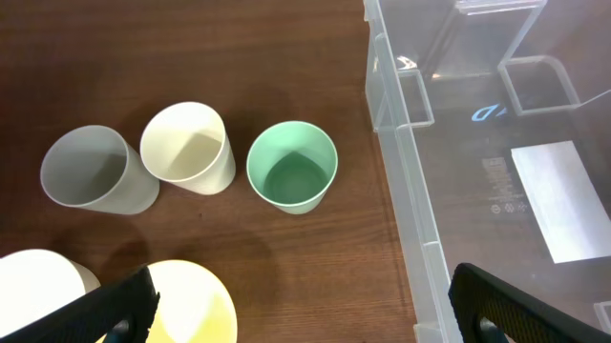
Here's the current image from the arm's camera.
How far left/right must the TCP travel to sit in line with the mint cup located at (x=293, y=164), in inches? Best guess: 0.6 inches left.
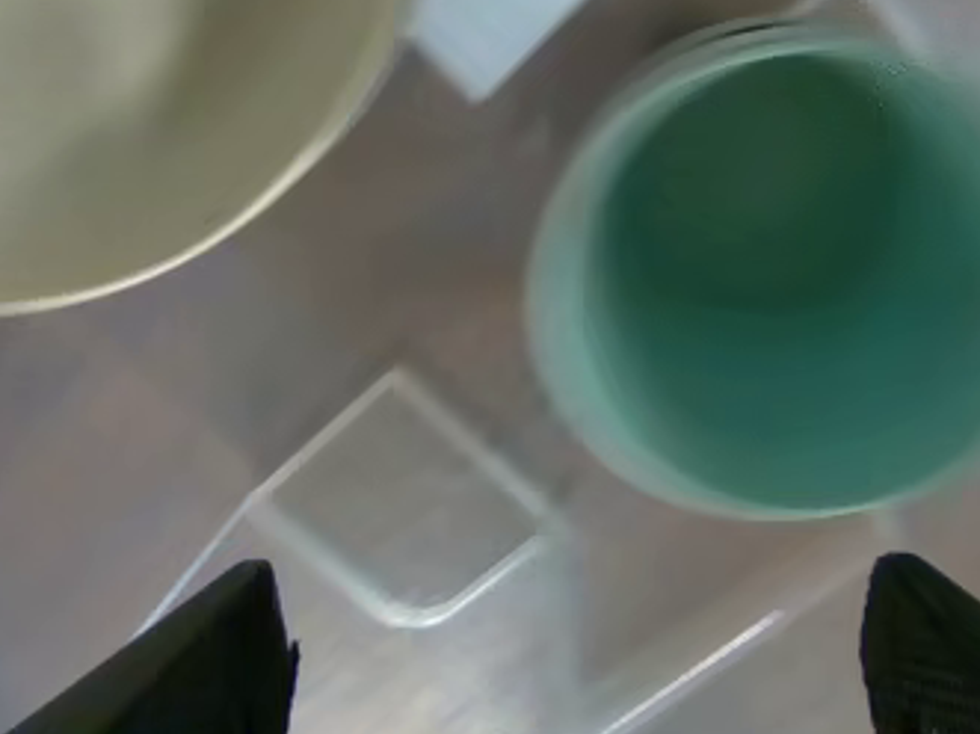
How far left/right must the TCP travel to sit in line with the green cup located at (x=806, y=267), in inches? Best guess: 2.1 inches right.
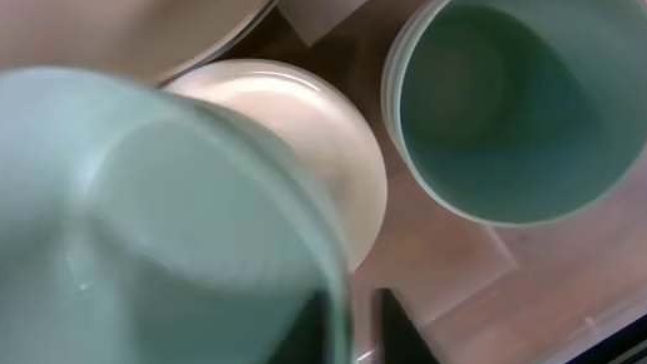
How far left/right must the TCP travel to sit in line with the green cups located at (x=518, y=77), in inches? Best guess: 2.9 inches right.
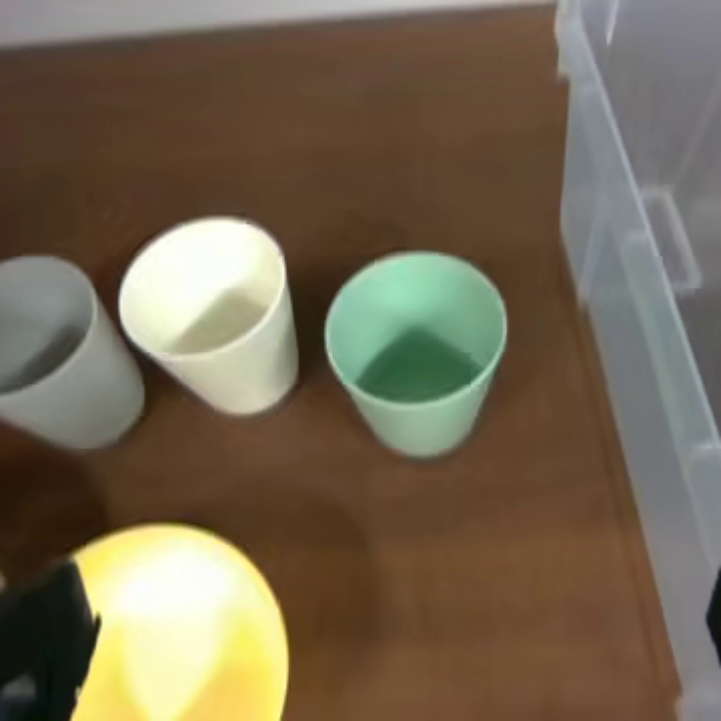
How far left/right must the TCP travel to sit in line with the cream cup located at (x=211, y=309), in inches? Best guess: 4.2 inches left.
